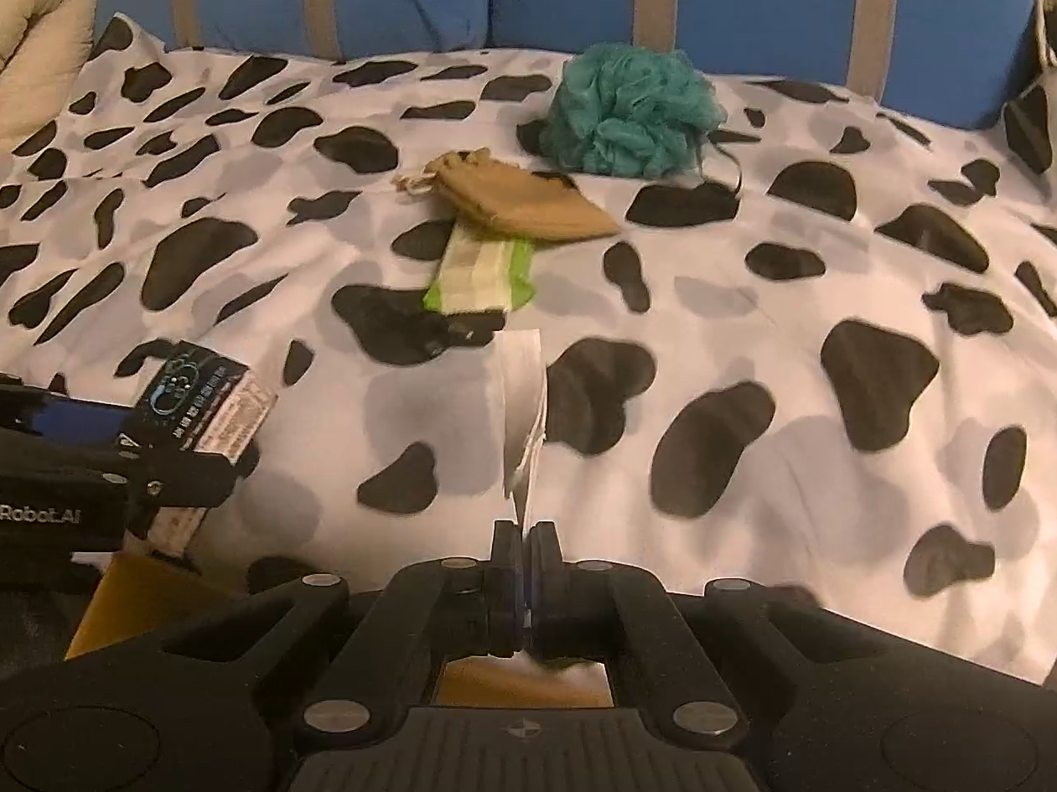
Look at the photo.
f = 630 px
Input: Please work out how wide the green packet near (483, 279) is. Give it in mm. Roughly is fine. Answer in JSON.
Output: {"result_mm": 57}
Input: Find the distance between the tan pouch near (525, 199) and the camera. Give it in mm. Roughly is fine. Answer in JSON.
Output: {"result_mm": 368}
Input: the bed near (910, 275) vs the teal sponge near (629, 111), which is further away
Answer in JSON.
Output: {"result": "teal sponge"}
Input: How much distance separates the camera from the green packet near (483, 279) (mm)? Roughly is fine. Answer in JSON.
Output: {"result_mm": 348}
